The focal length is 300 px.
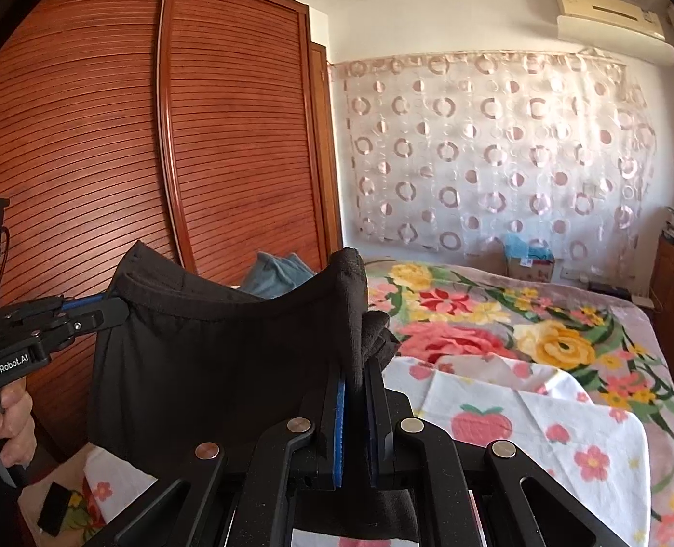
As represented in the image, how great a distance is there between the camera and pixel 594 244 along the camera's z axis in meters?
1.35

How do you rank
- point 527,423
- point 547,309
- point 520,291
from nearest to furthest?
point 527,423, point 547,309, point 520,291

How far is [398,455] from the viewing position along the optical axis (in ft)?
0.21

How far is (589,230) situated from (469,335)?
1300mm

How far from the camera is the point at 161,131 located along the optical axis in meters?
0.67

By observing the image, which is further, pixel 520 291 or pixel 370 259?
pixel 370 259

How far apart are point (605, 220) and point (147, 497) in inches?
83.21

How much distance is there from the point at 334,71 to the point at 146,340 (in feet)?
7.89

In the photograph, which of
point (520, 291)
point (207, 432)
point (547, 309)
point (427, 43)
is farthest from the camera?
point (427, 43)

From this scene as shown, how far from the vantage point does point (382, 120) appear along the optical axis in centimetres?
190.9

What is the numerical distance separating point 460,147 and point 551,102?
2.297ft

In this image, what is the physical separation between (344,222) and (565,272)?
1.70 m

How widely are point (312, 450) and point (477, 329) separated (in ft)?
3.33

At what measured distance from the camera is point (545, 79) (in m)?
1.19

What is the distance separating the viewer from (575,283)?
1443 mm

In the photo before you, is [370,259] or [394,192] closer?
[370,259]

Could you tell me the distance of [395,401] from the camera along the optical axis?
84 mm

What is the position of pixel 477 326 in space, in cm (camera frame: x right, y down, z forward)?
(48.8, 18.1, 95.7)

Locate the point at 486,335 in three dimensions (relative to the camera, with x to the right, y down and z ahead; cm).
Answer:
(50.0, 20.5, 90.1)

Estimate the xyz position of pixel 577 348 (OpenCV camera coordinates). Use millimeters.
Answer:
(796, 238, 734)

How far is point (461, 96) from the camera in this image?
5.065 ft

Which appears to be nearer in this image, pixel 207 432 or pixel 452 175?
pixel 207 432

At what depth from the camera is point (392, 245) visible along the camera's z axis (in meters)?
2.23
